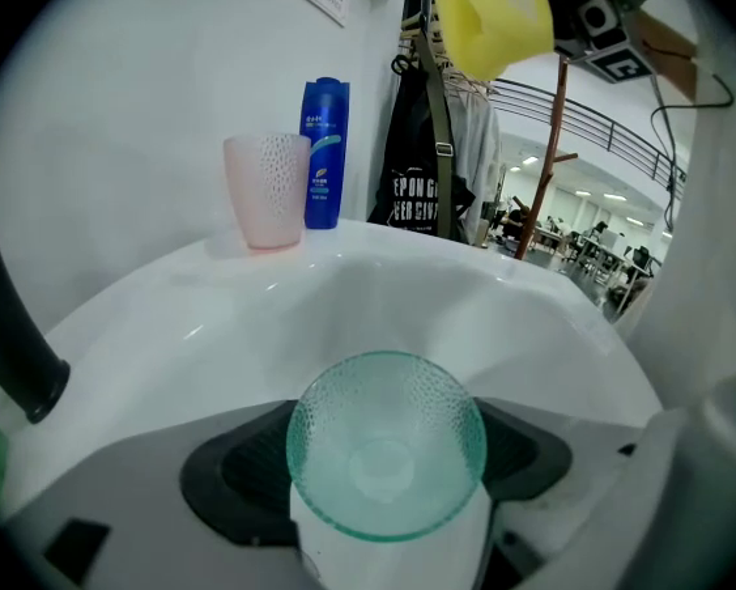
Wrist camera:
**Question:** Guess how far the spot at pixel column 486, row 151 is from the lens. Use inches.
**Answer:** 30.0 inches.

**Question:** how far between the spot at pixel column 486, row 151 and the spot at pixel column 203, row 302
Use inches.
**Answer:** 47.4 inches.

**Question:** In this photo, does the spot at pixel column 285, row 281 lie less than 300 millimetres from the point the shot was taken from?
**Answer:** Yes.

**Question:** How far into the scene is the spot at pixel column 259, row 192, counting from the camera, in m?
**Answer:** 0.144 metres.

